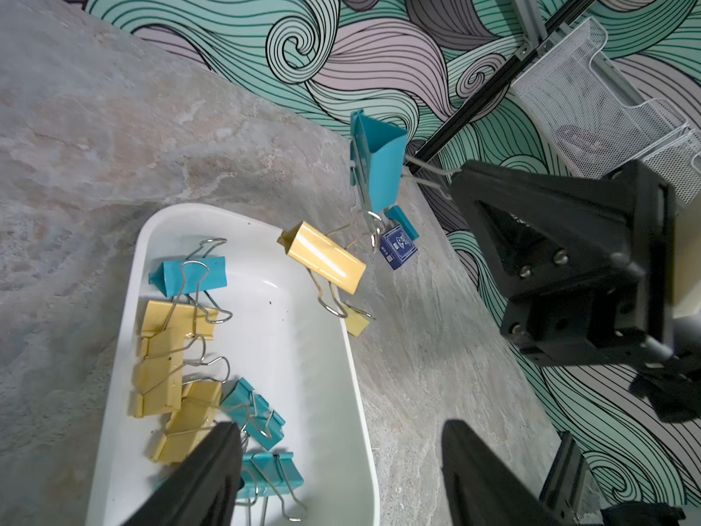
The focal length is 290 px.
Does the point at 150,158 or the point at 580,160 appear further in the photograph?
the point at 580,160

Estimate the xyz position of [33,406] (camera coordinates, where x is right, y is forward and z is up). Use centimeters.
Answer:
(-17.9, 15.8, -7.6)

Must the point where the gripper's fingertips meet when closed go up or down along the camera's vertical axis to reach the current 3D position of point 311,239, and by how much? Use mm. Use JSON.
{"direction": "up", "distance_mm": 64}

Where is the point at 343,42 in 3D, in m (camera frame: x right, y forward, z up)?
(-0.013, 0.535, 0.370)

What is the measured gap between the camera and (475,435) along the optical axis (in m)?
0.086

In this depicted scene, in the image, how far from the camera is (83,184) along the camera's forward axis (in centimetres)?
23.6

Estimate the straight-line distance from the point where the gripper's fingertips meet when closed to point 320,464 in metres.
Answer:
0.181

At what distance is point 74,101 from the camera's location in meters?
0.268

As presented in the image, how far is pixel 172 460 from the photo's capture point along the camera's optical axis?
17.6 cm

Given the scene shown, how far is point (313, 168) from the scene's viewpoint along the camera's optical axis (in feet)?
1.636

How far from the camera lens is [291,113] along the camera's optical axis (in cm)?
54.5

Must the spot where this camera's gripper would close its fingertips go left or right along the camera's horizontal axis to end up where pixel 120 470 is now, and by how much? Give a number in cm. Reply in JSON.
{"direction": "left", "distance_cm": 13.3}

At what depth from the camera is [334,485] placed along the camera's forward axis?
0.226 metres

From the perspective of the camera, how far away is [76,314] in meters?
0.191

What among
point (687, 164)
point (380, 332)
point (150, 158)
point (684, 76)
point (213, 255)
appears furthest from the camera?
point (684, 76)

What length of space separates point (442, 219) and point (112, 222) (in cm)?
75.5

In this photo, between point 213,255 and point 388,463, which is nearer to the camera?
point 213,255

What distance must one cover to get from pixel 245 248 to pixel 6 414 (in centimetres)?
17.6

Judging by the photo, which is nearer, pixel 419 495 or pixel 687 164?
pixel 419 495

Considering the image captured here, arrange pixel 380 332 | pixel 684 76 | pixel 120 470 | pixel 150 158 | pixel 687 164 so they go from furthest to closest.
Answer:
pixel 684 76 → pixel 687 164 → pixel 380 332 → pixel 150 158 → pixel 120 470

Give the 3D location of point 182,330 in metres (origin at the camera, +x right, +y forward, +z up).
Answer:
(-0.130, 0.221, -0.049)

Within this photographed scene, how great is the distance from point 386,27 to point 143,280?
57.2cm

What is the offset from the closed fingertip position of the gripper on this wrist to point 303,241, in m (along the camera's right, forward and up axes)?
(-0.022, 0.065, 0.063)

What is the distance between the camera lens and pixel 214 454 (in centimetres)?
7.6

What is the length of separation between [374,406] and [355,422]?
0.358ft

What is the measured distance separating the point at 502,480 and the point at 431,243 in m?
0.639

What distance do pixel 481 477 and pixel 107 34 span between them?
51.1 centimetres
